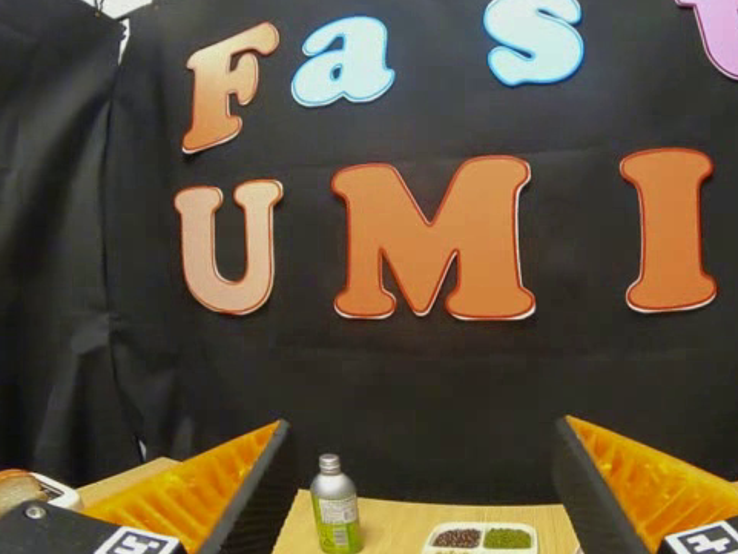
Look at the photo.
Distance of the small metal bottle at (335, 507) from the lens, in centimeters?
Approx. 61.4 cm.
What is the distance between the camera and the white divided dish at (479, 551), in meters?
Approx. 0.592 m.
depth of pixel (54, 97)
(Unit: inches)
Approx. 43.0 in.
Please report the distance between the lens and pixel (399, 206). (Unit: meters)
Approx. 0.907 m.
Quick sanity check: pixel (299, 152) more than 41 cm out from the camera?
Yes.
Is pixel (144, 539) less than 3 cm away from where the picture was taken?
No.
